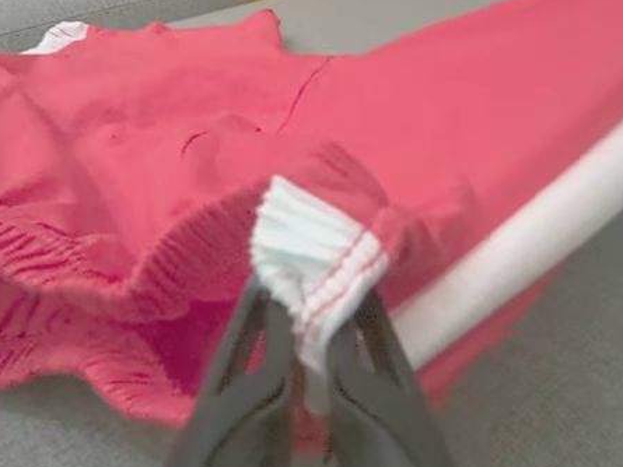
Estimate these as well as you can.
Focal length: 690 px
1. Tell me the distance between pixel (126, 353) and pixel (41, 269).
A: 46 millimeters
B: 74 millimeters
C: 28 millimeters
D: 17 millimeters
C
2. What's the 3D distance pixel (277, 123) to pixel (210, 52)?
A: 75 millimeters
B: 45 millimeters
A
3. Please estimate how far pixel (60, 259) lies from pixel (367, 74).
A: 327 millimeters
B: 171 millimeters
B
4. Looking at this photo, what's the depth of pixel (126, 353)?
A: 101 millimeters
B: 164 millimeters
B
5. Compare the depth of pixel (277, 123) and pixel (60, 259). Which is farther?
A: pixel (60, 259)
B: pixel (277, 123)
B
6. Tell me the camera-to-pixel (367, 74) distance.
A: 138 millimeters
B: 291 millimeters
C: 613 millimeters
B
